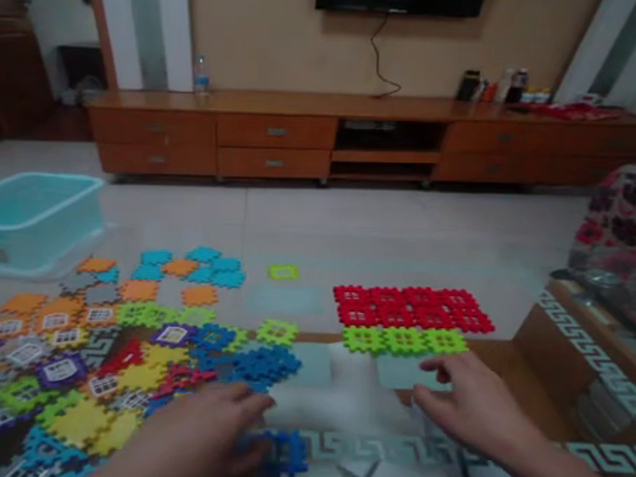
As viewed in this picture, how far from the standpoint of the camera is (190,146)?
1.835 m

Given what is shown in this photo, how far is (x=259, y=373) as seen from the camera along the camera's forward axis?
52.3 cm

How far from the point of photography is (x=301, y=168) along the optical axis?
1.946m

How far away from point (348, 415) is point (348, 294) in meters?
0.254

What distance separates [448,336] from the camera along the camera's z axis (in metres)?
0.628

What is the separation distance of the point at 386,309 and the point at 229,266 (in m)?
0.276

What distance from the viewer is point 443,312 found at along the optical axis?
2.198 feet

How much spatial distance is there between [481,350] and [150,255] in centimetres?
80.8

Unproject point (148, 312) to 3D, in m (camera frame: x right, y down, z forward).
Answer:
(-0.245, 0.139, 0.604)

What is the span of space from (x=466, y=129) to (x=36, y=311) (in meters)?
1.865

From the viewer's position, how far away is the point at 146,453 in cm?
28.5

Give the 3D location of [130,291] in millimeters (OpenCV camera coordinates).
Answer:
(-297, 109, 660)

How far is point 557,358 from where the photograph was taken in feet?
3.197

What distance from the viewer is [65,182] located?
2.463ft

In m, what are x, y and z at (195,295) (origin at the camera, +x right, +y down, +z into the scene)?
(-0.195, 0.117, 0.665)

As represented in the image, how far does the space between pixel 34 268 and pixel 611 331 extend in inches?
39.04

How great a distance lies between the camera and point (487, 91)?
2.244 m
